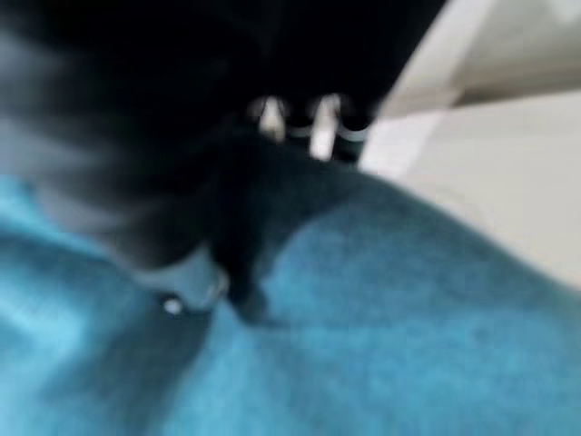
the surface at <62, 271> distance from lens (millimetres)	105
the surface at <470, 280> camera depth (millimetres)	101
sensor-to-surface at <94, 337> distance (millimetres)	101
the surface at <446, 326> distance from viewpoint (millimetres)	96
